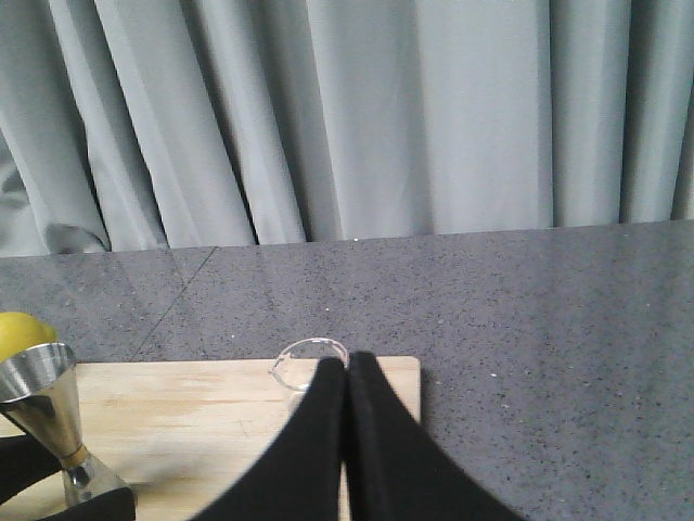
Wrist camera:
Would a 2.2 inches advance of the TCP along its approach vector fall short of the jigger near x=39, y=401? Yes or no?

yes

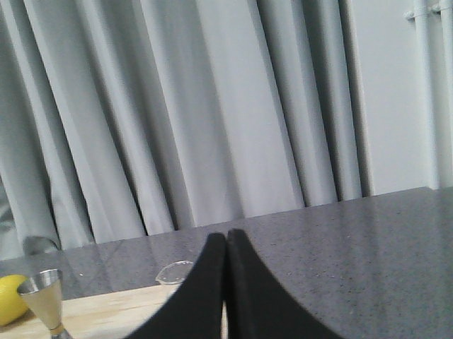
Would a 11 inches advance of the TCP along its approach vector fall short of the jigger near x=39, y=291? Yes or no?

no

